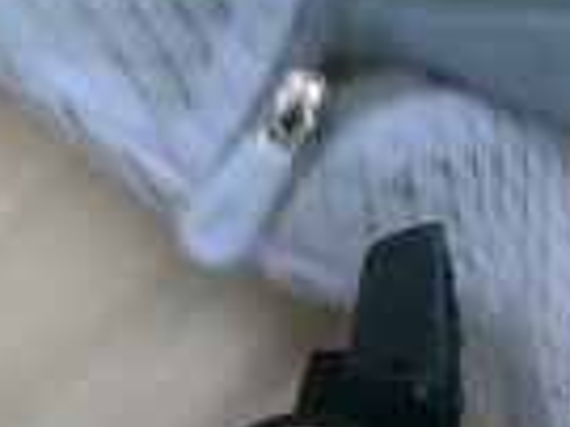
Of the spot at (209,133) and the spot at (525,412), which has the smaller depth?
the spot at (525,412)

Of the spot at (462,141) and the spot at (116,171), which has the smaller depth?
the spot at (462,141)

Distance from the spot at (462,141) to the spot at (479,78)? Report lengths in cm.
1.2 cm

